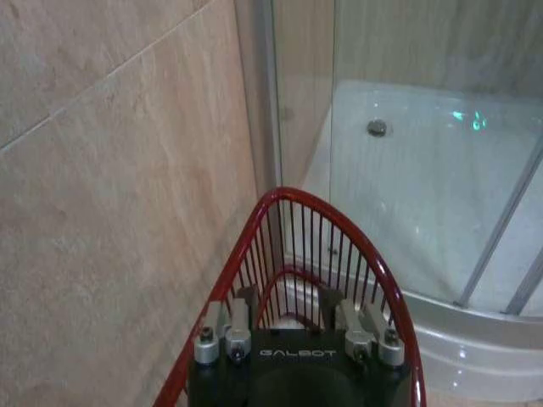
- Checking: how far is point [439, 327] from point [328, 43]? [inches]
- Around 18.1 inches.
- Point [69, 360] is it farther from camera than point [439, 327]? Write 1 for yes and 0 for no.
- 0
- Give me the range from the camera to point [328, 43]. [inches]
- 14.9 inches or so.
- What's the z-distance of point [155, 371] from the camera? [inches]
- Depth: 12.8 inches.
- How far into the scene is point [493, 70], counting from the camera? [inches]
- 13.0 inches or so.
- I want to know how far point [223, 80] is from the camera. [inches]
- 14.3 inches, roughly.
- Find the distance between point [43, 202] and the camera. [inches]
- Maybe 7.4 inches.
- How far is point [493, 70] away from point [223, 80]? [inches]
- It's about 12.9 inches.
